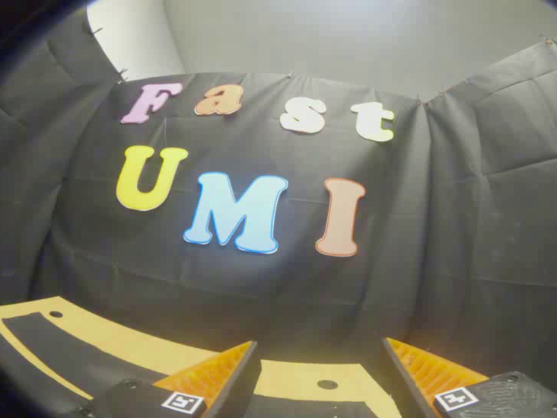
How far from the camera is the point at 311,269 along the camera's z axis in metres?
0.871

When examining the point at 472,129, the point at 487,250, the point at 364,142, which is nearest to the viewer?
the point at 487,250

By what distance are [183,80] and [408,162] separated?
1451 mm

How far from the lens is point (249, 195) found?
0.955 metres

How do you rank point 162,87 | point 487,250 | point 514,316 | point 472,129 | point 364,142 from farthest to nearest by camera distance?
point 162,87 > point 364,142 > point 472,129 > point 487,250 > point 514,316

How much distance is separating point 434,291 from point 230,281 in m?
0.775

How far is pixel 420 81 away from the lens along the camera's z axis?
44.33 inches

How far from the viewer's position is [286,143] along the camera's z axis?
1.044 m

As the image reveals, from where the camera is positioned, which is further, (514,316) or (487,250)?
(487,250)

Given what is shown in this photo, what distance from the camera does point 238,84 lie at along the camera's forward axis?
1.229m

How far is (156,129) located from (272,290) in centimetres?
107.9

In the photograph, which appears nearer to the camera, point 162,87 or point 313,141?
point 313,141

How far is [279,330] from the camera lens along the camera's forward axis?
0.798 m

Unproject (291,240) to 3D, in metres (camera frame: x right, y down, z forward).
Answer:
(0.045, 0.133, 0.894)

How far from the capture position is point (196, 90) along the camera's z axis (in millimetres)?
1235

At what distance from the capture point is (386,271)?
86.4cm

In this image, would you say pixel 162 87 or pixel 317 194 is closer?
pixel 317 194

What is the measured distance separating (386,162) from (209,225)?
32.45 inches

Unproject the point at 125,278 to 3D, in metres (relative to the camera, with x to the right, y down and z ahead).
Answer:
(-0.676, 0.307, 0.867)

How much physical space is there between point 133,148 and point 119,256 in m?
0.626

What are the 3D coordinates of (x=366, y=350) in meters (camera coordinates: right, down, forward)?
(0.330, 0.638, 0.772)

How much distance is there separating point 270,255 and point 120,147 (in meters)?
1.072

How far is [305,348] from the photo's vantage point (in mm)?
778
